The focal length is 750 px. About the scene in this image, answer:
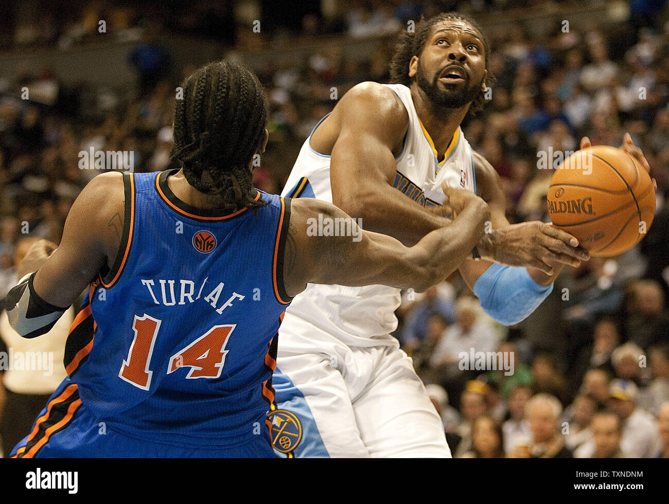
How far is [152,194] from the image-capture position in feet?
7.05

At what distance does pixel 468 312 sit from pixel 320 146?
375 centimetres

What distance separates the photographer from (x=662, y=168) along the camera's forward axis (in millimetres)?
6793

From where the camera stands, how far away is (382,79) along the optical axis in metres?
9.96

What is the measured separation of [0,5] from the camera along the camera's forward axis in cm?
1511

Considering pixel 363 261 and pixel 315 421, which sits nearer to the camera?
pixel 363 261

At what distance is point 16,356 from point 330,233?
3.56 m

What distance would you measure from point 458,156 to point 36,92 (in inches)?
443

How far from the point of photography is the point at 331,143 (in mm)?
3234

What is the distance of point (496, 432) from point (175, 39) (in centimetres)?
1004

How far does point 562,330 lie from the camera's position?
6.49 metres

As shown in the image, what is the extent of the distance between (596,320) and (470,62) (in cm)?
374

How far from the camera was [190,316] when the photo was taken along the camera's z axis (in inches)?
87.0

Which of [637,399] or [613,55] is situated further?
[613,55]

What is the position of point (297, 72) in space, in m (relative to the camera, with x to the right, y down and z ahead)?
(-0.58, -2.80, 11.77)

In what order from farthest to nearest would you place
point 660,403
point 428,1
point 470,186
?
point 428,1, point 660,403, point 470,186

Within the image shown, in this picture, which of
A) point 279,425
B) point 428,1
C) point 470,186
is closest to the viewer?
point 279,425

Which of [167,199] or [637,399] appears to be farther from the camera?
[637,399]

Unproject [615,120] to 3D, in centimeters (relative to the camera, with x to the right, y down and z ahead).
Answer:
(287, -134, 768)

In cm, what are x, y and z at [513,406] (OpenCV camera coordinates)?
(135, 116, 567)

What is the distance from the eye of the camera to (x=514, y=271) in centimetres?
347

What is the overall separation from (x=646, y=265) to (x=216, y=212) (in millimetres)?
5164
